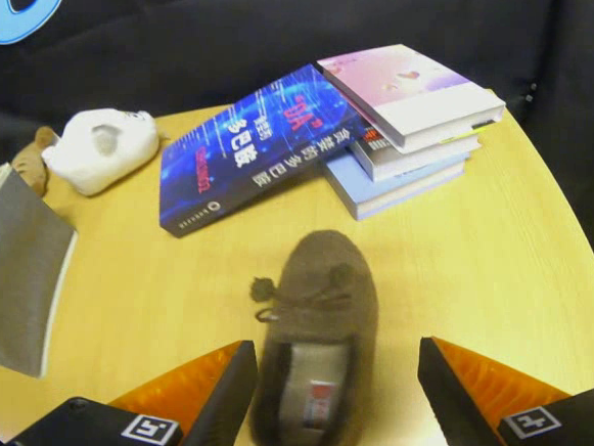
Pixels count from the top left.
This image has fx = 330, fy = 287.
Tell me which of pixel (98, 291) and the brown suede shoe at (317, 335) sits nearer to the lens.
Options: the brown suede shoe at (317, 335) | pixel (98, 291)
the brown suede shoe at (317, 335)
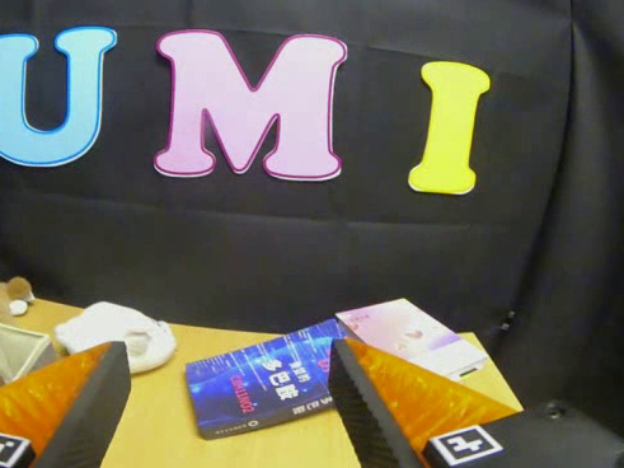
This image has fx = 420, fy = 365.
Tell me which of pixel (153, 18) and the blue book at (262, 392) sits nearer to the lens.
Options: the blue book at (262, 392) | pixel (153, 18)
the blue book at (262, 392)
